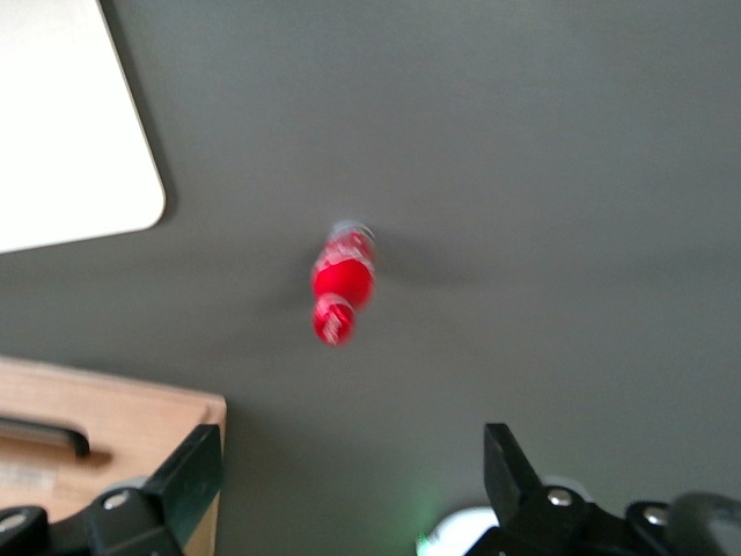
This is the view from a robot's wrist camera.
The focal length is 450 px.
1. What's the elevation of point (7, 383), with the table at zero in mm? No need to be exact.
26 mm.
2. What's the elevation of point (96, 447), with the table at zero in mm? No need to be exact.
91 mm.
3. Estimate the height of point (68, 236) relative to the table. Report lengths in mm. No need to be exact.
0 mm.
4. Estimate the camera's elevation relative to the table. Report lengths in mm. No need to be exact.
450 mm.
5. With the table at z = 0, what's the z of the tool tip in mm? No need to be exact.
325 mm.
